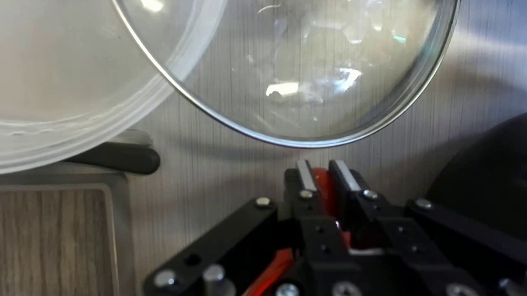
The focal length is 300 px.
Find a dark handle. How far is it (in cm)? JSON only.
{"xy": [132, 158], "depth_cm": 21.9}
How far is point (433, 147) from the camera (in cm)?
24.4
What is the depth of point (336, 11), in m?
0.228
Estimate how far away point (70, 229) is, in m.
0.236
